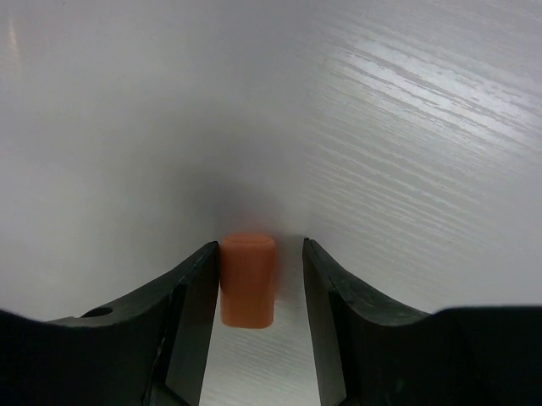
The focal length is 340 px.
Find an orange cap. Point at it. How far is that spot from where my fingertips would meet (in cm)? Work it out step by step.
Where the fingertips would meet: pixel (260, 248), depth ≈ 14.9 cm
Orange cap: pixel (247, 254), depth ≈ 13.5 cm
Ahead = object depth - fingertip depth = 13.5 - 14.9 = -1.4 cm
Right of the fingertips ≈ -0.5 cm
Down from the fingertips ≈ 0.0 cm
Total distance = √(ahead² + right² + down²) = √((-1.4)² + (-0.5)² + 0.0²) = 1.5 cm
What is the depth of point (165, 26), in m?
0.134
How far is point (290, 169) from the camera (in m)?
0.144
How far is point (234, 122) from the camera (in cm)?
14.1
